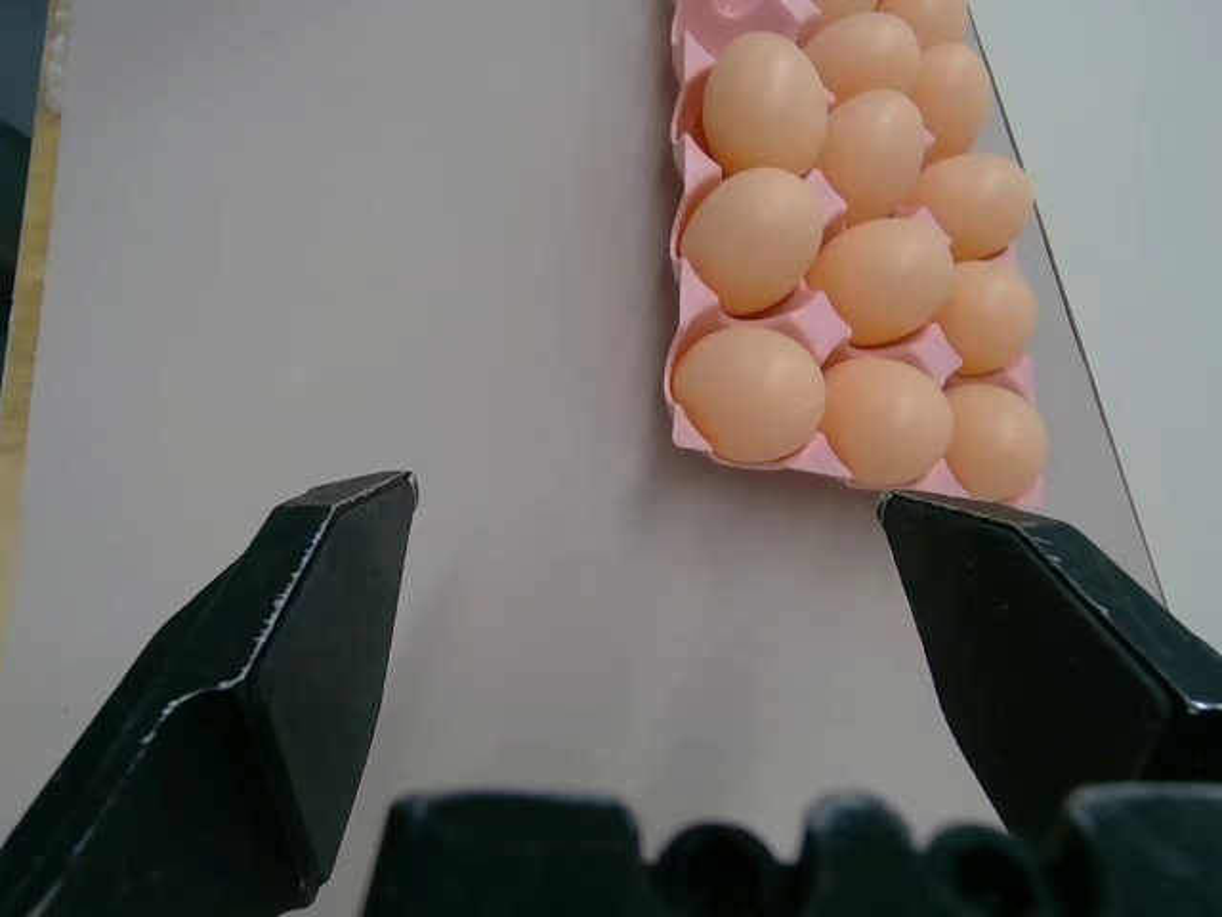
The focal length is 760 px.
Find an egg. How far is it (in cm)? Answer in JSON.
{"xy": [749, 390], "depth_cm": 20.1}
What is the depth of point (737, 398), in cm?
20.1
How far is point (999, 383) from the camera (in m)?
0.25
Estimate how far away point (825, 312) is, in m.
0.23
